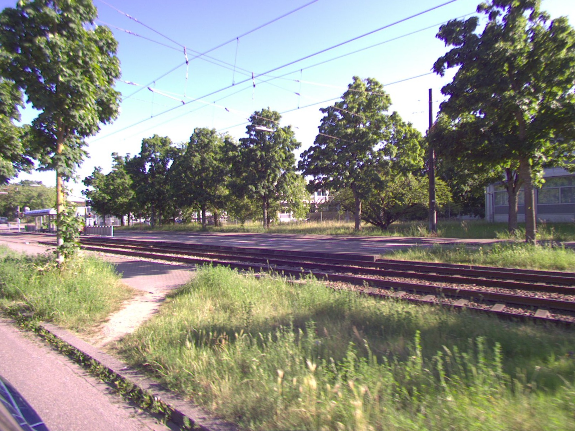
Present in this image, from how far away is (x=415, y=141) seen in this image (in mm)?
28757

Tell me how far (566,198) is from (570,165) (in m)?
12.1

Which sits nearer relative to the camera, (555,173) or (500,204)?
(555,173)

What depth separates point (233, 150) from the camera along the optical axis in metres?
38.2

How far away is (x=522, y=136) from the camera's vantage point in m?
11.6

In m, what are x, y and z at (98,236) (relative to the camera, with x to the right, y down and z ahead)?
(-17.80, 1.97, 33.95)

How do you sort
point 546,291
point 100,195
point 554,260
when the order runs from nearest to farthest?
1. point 546,291
2. point 554,260
3. point 100,195

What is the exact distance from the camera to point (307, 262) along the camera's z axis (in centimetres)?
1387

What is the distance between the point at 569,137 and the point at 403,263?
607 cm

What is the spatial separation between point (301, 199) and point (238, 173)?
26.4ft

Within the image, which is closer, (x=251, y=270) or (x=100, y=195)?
(x=251, y=270)

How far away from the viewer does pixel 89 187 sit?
74.0 metres

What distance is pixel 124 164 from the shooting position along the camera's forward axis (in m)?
54.0

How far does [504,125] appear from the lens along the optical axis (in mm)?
12059

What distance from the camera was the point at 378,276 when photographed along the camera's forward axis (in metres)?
10.3

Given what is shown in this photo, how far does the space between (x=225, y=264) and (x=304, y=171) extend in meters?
18.9

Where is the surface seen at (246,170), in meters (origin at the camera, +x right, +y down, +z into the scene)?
(-4.61, -4.98, 40.52)

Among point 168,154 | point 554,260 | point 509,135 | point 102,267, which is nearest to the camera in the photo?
point 102,267

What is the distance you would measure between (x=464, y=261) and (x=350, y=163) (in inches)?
653

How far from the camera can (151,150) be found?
171 feet

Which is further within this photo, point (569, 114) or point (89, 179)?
point (89, 179)

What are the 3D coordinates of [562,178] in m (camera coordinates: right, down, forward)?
(25.11, -3.26, 32.40)

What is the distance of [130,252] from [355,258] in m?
12.3
